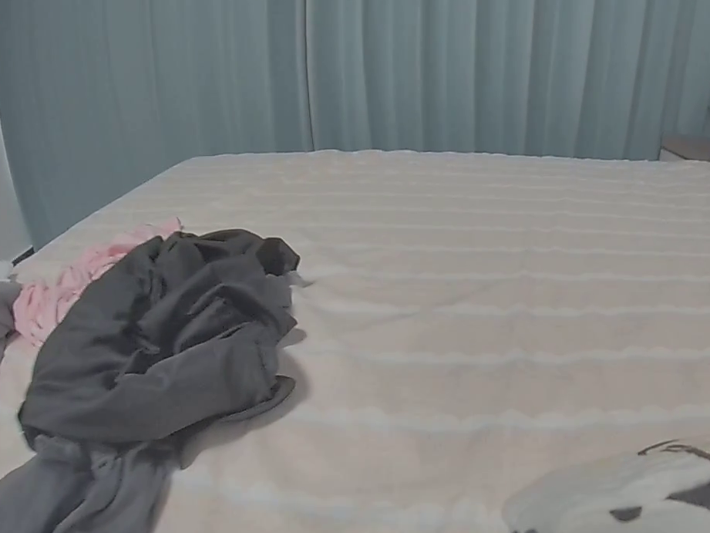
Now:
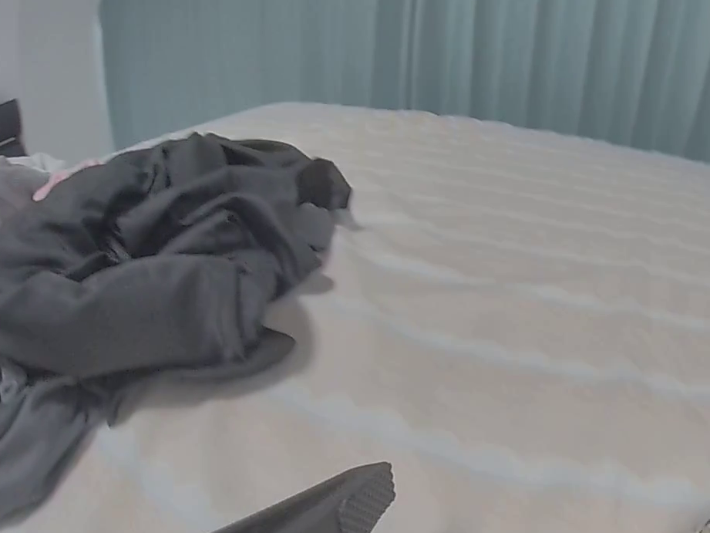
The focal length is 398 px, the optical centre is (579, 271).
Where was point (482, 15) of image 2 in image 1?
[370, 44]
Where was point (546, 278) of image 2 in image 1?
[457, 299]
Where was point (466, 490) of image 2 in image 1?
[429, 442]
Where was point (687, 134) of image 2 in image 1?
[575, 130]
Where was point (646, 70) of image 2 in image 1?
[529, 77]
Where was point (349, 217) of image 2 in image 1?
[298, 276]
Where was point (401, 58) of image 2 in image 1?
[297, 96]
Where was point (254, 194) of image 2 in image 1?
[235, 281]
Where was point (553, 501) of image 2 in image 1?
[480, 438]
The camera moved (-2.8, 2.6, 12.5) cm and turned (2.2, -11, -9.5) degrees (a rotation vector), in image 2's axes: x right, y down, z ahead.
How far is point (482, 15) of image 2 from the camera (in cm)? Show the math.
Same point in image 1: (370, 44)
Lens distortion: too large to triangulate
Estimated depth ≈ 111.1 cm
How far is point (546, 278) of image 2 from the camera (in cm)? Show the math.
Same point in image 1: (457, 299)
Lens distortion: small
With the camera's turn undone = (457, 299) rotated by (-2.2, 11, 9.5) degrees = (532, 299)
Disparity in y = 299 - 278 = 21 px
Pixels from centre = 299 - 271 = 28 px
Depth = (focal length × move down - pixels from centre × move ahead) / disparity = (398 × 2.6 - 28 × 12.5) / 21 = (1034.8 - 350) / 21 = 684.8 / 21 = 32.6 cm
